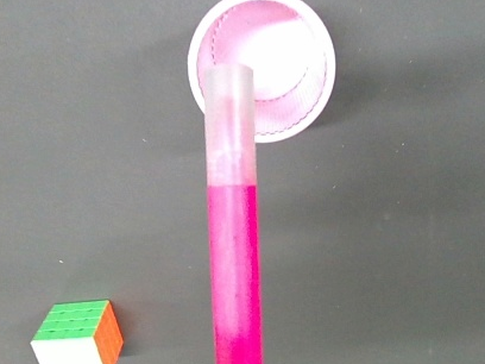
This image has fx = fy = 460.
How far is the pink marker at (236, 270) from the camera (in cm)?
14.4
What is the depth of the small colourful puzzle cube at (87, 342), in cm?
45.0
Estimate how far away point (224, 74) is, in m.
0.14
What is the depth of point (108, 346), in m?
0.47
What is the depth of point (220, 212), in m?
0.14
